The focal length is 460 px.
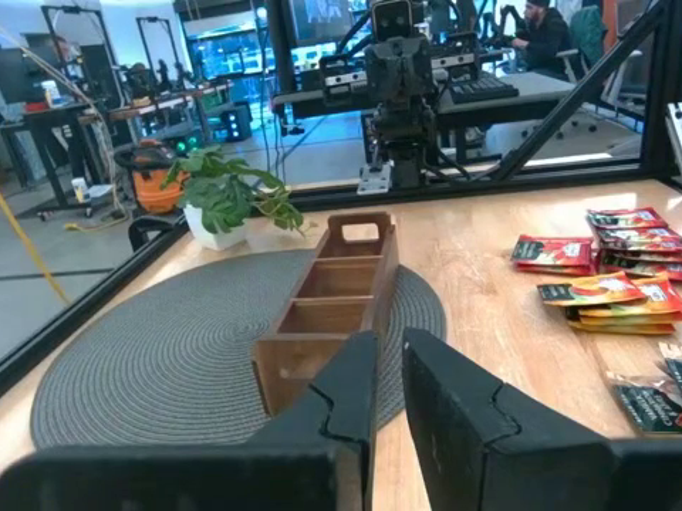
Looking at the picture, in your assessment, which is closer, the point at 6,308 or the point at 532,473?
the point at 532,473

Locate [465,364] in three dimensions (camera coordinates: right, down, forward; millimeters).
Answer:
(22, 20, 83)

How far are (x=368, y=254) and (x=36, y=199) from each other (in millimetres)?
5299

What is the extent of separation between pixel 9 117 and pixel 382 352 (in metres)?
4.63

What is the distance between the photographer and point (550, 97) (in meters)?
1.13

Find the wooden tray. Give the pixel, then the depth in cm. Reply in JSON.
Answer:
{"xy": [326, 307], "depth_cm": 37.7}

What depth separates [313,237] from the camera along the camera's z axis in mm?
658

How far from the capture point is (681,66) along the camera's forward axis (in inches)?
24.04

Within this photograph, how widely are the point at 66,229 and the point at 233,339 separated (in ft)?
14.05

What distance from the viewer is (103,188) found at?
453.8 centimetres

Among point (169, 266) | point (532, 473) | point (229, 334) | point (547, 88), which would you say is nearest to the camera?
point (532, 473)

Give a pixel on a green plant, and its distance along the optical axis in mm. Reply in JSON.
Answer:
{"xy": [225, 192], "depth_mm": 590}

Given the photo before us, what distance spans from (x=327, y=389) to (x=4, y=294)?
353.9 cm

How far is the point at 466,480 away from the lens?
6.6cm

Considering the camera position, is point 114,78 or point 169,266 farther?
point 114,78

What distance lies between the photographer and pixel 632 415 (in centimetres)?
27.9

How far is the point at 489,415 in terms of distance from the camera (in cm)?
6.4

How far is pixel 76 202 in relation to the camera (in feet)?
15.04

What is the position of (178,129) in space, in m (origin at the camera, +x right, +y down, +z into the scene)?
(-1.503, -1.161, 4.264)
